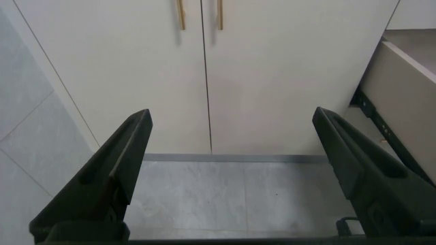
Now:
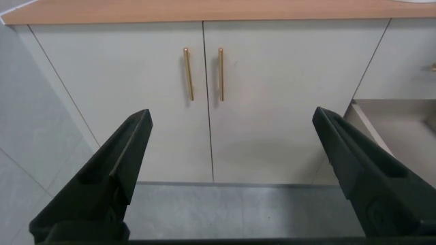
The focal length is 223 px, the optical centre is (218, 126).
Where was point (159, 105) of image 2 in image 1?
[143, 42]
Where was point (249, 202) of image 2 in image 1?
[253, 178]
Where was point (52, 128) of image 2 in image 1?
[7, 68]
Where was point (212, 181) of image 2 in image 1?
[210, 153]
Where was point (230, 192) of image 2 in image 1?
[231, 168]
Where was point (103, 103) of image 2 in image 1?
[74, 40]
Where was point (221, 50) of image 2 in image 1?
out of view
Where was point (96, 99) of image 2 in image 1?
[64, 33]
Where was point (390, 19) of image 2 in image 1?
out of view
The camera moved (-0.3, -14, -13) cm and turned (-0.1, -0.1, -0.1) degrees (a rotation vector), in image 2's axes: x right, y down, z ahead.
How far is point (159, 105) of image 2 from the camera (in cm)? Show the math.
Match in image 1: (143, 42)
Lens distortion: small
Without the rotation = (143, 42) rotated by (0.1, 0.1, 0.1) degrees = (144, 41)
Parallax in y = 41 − 105 = -64 px
Pixels from centre = 41 − 126 = -85 px
Depth = (focal length × move down − pixels from centre × move ahead) / parallax = (223 × (-14) − (-85) × (-13)) / (-64) = (-3122 − 1105) / (-64) = -4227 / (-64) = 66.0 cm
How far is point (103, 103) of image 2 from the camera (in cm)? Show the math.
Match in image 1: (74, 40)
Lens distortion: small
Without the rotation = (74, 40) rotated by (0.1, 0.1, 0.1) degrees = (75, 39)
Parallax in y = 39 − 103 = -64 px
Pixels from centre = 39 − 126 = -87 px
Depth = (focal length × move down − pixels from centre × move ahead) / parallax = (223 × (-14) − (-87) × (-13)) / (-64) = (-3122 − 1131) / (-64) = -4253 / (-64) = 66.5 cm
